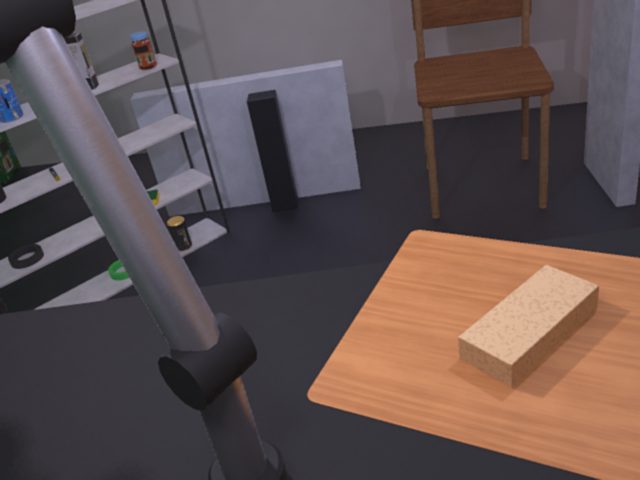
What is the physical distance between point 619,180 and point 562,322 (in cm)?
175.5

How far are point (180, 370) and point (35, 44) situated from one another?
0.253 m

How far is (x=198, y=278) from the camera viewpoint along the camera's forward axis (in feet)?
7.835

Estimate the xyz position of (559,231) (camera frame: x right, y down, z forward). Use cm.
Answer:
(80.9, -2.9, 227.3)

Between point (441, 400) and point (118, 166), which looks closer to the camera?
point (118, 166)

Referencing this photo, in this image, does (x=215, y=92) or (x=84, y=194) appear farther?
(x=215, y=92)

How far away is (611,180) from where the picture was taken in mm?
2344

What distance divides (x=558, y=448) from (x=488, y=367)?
0.110 metres

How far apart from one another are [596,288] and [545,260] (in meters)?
0.112

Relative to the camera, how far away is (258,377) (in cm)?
76.3

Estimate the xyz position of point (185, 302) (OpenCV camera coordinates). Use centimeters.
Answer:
(-10.2, 4.7, 51.0)

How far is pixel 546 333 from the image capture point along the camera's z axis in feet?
2.301

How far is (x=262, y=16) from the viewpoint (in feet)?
9.752

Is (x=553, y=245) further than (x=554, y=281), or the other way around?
(x=553, y=245)

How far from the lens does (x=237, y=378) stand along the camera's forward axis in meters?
0.551

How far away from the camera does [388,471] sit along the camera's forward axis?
631 millimetres

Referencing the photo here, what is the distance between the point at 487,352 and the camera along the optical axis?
2.271 feet
